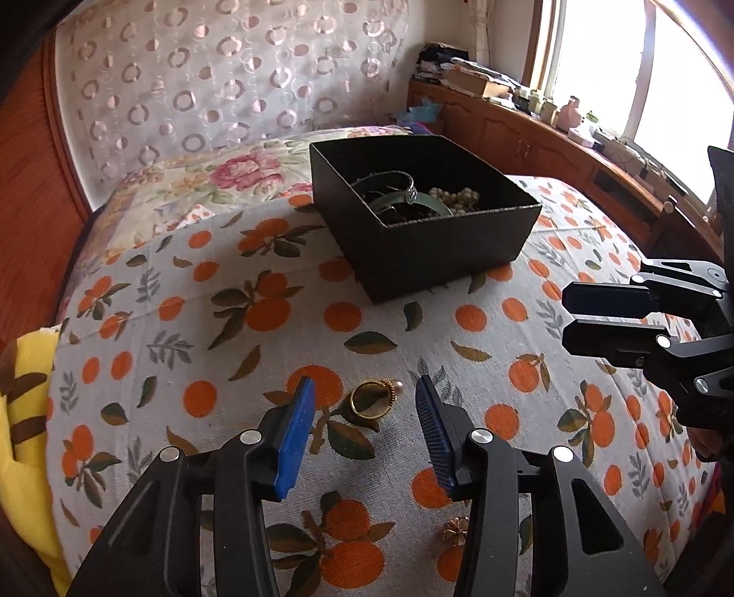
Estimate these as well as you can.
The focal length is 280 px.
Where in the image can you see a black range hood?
The camera can't see the black range hood from here.
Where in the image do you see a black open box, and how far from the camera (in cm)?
(440,243), 14.4 cm
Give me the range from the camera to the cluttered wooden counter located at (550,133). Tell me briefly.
Maybe 93.6 cm.
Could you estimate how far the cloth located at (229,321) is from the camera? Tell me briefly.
Depth: 15.4 cm.
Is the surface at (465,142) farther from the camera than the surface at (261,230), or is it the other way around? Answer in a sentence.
The surface at (465,142) is more distant.
